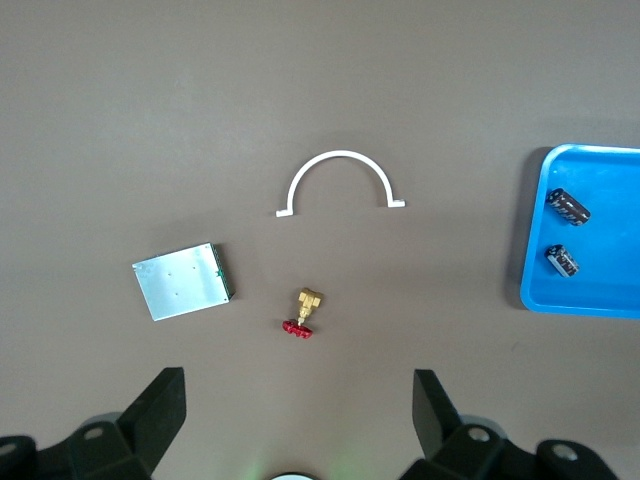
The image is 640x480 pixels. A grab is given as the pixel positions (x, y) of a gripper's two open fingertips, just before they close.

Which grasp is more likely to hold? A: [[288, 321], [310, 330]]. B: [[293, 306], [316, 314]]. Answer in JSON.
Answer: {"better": "B", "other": "too_narrow"}

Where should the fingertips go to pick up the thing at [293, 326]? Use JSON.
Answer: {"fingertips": [[294, 306], [316, 314]]}

